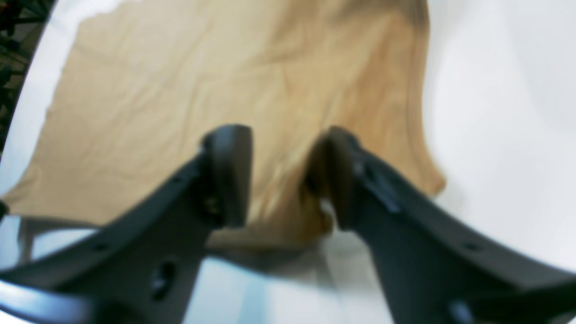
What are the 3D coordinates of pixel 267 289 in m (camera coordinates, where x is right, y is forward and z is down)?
(-0.017, 0.200, 0.103)

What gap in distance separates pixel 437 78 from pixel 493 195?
0.300 feet

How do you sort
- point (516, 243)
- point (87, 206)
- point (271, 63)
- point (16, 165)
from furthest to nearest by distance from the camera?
point (16, 165) > point (87, 206) > point (271, 63) > point (516, 243)

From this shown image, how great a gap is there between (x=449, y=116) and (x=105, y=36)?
55.7 centimetres

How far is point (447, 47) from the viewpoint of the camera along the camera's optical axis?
190mm

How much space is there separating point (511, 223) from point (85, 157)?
48.9cm

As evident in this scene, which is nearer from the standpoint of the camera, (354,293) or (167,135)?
(354,293)

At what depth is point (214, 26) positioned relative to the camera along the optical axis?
318 millimetres

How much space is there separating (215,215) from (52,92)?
59.7cm

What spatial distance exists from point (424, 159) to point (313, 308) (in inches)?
5.26

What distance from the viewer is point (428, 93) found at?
18.1 cm

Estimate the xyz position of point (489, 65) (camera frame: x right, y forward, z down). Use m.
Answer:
(0.144, 0.175, -0.069)

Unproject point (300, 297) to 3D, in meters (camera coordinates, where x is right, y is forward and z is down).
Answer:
(0.009, 0.188, 0.103)

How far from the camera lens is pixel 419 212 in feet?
0.208

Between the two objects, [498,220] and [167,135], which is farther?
[167,135]

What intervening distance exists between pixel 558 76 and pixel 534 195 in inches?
3.15

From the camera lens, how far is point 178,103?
308 mm

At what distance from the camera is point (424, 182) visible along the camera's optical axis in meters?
0.166

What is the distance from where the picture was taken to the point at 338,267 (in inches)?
7.17

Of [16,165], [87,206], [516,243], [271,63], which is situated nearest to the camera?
[516,243]

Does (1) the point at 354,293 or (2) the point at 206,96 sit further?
(2) the point at 206,96

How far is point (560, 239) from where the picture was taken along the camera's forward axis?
0.138 metres

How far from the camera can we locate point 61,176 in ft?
1.235
